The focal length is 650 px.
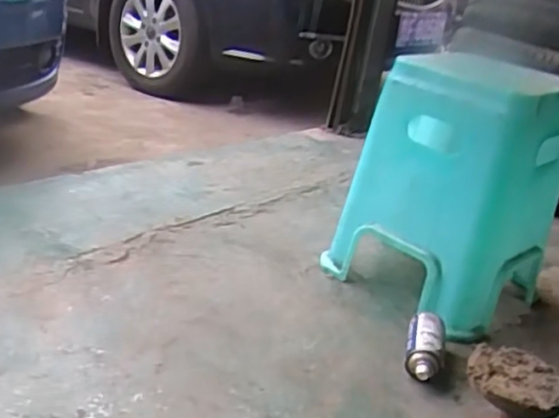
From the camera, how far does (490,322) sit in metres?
1.252

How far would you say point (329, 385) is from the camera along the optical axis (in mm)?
1010

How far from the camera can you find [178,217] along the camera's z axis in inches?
57.71

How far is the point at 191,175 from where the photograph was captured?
1.717m

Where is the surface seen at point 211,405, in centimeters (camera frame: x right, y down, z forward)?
(-10.0, 28.9, 93.6)

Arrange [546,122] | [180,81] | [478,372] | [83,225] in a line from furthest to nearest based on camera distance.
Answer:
[180,81] > [83,225] > [546,122] > [478,372]

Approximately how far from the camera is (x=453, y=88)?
45.44 inches

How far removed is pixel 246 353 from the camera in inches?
41.83

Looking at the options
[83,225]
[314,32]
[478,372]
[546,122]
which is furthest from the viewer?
[314,32]

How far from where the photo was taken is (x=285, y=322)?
1.185 metres

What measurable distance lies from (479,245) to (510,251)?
0.055m

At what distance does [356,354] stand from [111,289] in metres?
0.461

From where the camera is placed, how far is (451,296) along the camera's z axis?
3.917ft

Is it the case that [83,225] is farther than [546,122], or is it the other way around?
[83,225]

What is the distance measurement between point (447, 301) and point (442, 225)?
14.2 cm

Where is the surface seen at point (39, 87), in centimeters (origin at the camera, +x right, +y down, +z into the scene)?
(-71.1, -36.2, 189.2)

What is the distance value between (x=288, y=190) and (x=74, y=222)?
0.587 m

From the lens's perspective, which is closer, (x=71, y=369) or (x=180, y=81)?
(x=71, y=369)

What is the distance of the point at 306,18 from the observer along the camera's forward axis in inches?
89.03

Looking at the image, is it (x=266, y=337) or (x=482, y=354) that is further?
(x=266, y=337)

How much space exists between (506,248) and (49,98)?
1913 millimetres

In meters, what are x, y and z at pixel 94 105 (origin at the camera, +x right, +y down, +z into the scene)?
(-0.684, -0.383, 2.377)

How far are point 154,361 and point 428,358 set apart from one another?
437mm
